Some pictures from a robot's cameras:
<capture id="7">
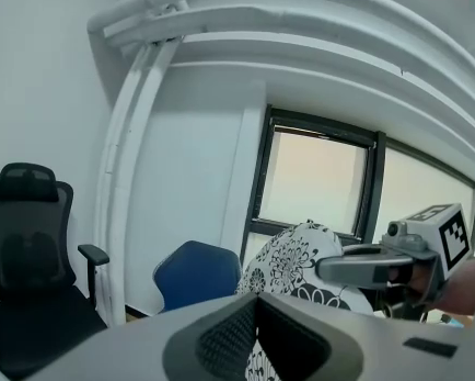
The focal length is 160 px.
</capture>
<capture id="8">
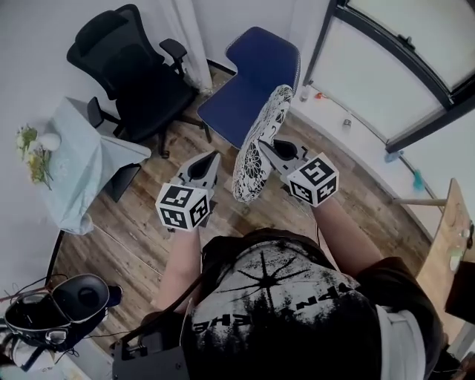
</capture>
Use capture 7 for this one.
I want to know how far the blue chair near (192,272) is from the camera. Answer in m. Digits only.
0.70

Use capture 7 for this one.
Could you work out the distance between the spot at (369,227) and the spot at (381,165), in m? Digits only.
0.48

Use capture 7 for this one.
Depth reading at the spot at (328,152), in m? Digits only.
1.15

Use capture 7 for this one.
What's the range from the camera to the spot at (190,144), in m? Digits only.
0.98

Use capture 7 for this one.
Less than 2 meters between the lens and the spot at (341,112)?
Yes

